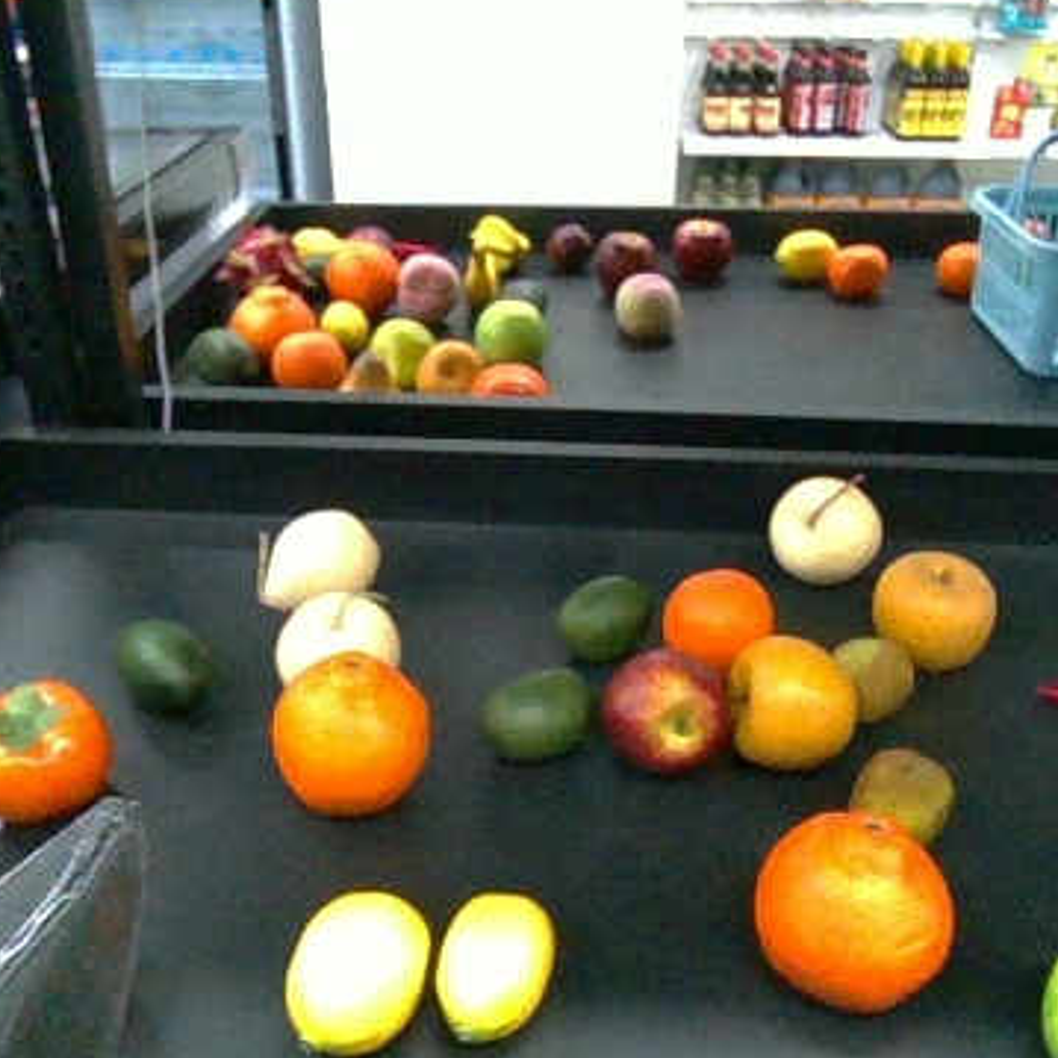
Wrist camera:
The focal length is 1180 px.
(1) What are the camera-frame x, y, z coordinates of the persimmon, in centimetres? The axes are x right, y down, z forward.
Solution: (-29.2, 10.2, 70.0)
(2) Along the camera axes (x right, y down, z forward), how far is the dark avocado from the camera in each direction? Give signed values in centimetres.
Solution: (-24.5, 5.4, 80.9)
